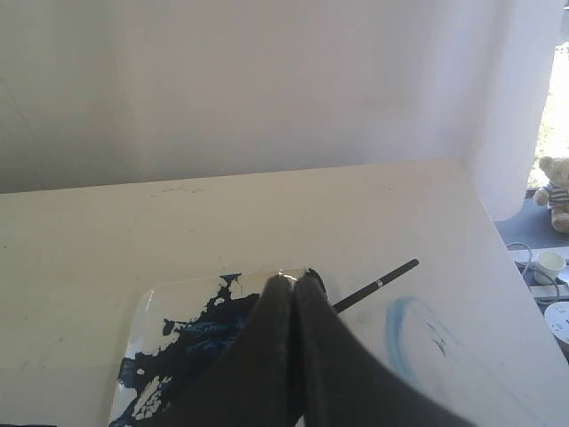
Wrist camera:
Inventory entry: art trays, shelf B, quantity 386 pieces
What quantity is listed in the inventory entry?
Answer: 386 pieces
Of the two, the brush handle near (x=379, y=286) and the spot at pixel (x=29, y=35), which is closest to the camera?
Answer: brush handle near (x=379, y=286)
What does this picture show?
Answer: A dark gripper reaches over a pale table holding a white tray with black patches and a dark stick, with a curved blue mark on the surface and a teddy bear off to the right.
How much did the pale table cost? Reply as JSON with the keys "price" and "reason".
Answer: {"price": null, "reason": "The price cannot be told from the photo."}
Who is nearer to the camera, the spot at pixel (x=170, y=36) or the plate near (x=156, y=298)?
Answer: plate near (x=156, y=298)
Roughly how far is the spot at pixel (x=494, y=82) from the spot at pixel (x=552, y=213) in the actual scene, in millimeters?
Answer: 1443
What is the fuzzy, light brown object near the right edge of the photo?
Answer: It is a teddy bear.
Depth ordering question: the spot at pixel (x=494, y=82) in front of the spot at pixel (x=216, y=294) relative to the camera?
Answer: nope
